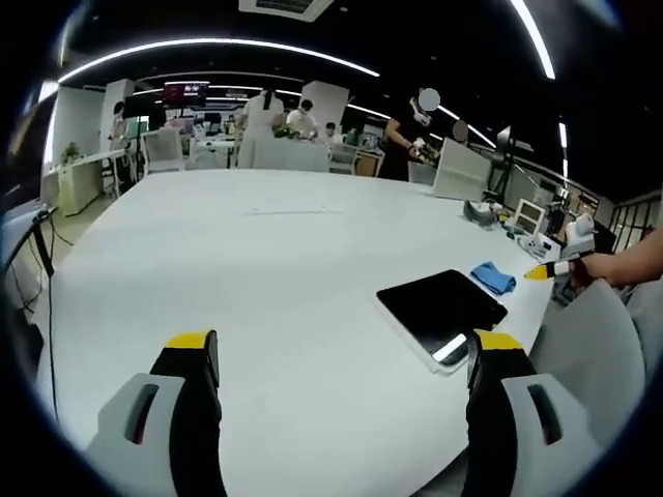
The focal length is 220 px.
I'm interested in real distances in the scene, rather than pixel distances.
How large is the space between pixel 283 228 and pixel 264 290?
8.82 inches

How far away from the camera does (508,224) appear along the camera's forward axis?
1.020 metres

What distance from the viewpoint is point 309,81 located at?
173.79 inches

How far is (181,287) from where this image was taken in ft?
0.840

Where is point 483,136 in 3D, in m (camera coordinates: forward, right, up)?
(4.468, 3.837, 2.922)

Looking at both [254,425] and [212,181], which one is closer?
[254,425]

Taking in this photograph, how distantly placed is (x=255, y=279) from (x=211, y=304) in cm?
8.4

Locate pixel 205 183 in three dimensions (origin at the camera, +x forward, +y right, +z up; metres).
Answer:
(0.745, -0.545, 0.247)

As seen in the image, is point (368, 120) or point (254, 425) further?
point (368, 120)

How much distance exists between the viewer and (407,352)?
0.238 m

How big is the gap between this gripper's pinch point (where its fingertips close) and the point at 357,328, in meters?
0.154

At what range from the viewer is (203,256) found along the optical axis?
0.334m

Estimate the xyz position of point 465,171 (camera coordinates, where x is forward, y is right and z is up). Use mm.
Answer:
(1317, 886, 520)

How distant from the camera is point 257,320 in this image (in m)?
0.245

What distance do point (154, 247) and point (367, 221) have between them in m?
0.550

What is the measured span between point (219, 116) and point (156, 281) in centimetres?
548.9

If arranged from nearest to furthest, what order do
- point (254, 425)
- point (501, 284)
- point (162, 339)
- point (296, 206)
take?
1. point (254, 425)
2. point (162, 339)
3. point (501, 284)
4. point (296, 206)

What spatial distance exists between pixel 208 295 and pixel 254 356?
0.390ft

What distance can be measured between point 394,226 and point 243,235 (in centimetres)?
42.2

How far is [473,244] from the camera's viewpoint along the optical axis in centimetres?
63.6

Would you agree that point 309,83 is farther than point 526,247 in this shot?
Yes

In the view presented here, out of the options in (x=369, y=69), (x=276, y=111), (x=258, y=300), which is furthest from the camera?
(x=369, y=69)

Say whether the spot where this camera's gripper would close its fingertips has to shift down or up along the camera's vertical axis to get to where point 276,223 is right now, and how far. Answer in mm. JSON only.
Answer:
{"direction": "up", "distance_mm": 102}

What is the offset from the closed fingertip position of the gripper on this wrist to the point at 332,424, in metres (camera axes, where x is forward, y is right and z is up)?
(0.024, -0.005, -0.110)

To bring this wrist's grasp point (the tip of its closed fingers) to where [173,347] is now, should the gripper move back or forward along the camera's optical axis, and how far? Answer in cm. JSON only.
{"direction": "back", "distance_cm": 5.4}

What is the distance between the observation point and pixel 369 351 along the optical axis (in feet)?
0.770

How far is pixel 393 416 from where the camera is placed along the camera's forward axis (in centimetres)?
16.0
